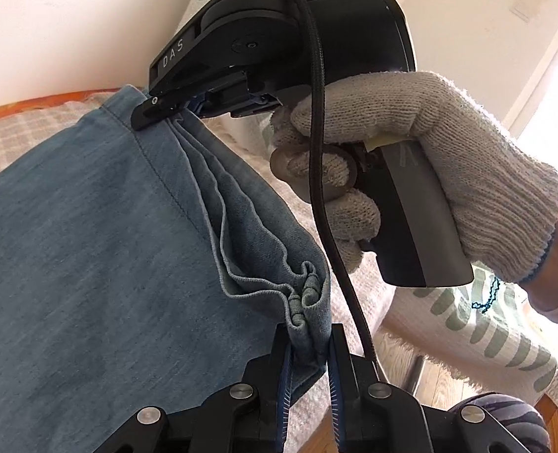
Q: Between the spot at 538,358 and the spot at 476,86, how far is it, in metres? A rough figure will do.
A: It comes to 1.06 metres.
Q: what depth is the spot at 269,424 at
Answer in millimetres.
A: That's 63 millimetres.
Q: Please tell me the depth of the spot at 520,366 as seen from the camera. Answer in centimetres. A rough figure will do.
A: It's 32 centimetres away.
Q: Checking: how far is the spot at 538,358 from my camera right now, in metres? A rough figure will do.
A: I'd estimate 0.30 metres.
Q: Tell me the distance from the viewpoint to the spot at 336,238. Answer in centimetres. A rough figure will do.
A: Its depth is about 12 centimetres.
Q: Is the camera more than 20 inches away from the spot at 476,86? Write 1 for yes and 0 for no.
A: 1
